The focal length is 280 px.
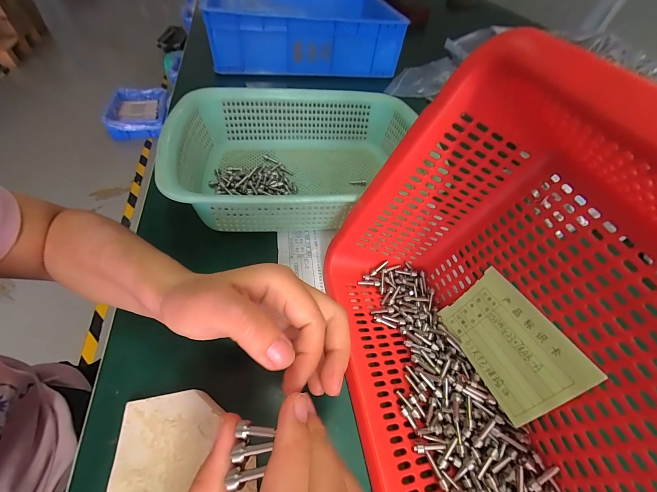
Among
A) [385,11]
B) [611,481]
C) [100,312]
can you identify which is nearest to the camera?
[611,481]

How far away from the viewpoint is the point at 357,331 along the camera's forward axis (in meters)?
0.249

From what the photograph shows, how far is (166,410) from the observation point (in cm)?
20.2

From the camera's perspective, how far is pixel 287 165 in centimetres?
39.7

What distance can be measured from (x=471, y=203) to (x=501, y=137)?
58 mm

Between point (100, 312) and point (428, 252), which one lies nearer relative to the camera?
point (428, 252)

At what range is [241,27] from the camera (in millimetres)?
479

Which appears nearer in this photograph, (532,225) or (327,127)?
(532,225)

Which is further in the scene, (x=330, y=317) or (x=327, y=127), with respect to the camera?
(x=327, y=127)

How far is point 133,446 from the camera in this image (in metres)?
0.189

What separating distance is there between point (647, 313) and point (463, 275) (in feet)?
0.376

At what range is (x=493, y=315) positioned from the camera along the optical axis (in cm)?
22.6

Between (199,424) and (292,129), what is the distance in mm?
366

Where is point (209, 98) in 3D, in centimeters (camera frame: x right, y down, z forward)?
(-14.8, -18.3, 34.9)

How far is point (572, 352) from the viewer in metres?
0.181

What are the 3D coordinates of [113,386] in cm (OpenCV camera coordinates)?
(-16.3, 10.7, 21.4)

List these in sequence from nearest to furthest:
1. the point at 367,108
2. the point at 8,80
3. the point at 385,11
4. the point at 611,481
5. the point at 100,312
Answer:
the point at 611,481 → the point at 367,108 → the point at 385,11 → the point at 100,312 → the point at 8,80

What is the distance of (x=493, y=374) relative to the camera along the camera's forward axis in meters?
0.214

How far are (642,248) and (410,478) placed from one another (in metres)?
0.199

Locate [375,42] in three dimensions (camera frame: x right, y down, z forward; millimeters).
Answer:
(101, -439, 604)

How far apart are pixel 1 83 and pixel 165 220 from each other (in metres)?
1.996

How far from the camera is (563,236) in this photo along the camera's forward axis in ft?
0.646

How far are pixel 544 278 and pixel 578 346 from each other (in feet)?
0.152
